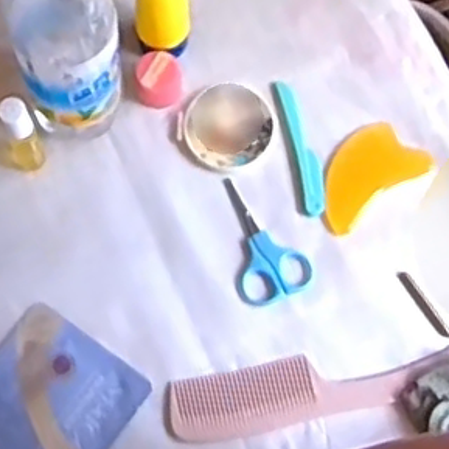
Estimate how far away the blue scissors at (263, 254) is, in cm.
63.1
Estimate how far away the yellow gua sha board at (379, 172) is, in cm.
63.9
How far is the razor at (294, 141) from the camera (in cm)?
64.5
